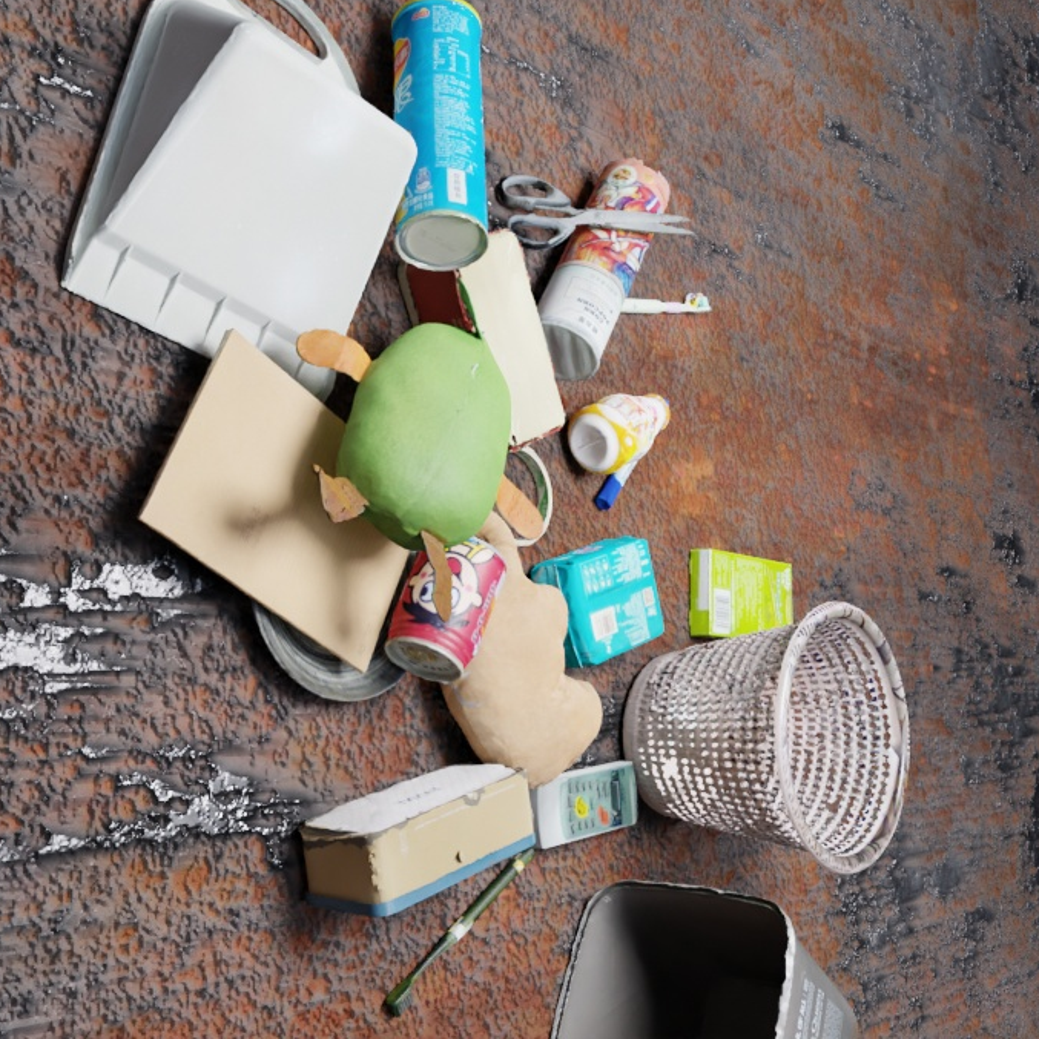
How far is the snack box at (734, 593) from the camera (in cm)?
141.0
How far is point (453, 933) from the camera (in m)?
1.072
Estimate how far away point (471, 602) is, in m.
0.990
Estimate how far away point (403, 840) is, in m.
0.966
